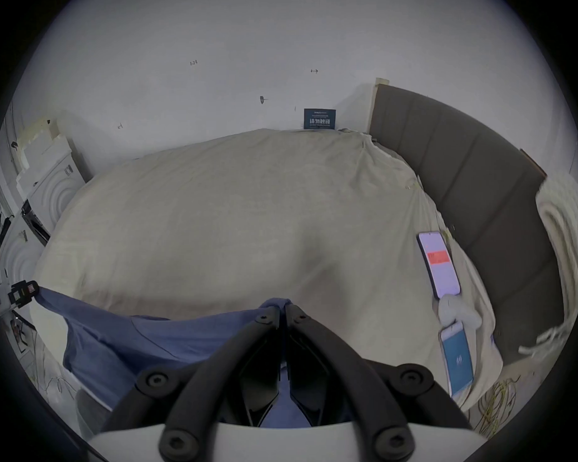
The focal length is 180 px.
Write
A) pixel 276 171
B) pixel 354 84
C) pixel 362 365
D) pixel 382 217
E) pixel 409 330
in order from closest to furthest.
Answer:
pixel 362 365, pixel 409 330, pixel 382 217, pixel 276 171, pixel 354 84

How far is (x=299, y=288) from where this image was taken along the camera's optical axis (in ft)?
1.00

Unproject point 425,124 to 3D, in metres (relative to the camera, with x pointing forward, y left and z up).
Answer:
(0.395, -0.445, 0.344)

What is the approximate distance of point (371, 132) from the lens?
0.78 metres

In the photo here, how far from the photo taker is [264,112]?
82.2 centimetres

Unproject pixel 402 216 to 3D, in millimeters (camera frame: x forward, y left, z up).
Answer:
(396, -292, 38)

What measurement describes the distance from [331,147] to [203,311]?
700mm

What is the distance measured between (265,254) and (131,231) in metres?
0.43

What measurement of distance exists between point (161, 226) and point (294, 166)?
0.45 m

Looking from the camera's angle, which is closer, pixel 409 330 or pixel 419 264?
pixel 409 330

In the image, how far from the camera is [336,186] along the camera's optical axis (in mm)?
479

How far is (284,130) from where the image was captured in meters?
0.90

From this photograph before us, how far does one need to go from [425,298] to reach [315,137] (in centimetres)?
77.8

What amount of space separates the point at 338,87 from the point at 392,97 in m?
0.31

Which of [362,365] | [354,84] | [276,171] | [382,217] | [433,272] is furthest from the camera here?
[354,84]

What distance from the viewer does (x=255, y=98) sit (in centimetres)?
75.3

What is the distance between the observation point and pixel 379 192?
0.46 meters

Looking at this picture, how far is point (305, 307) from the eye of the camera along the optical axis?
28.2cm

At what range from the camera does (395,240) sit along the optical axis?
1.159 feet

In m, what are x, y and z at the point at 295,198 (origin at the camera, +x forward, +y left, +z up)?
(0.453, -0.017, 0.083)

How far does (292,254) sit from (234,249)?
0.397 feet

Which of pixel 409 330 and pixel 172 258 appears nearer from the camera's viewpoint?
pixel 409 330
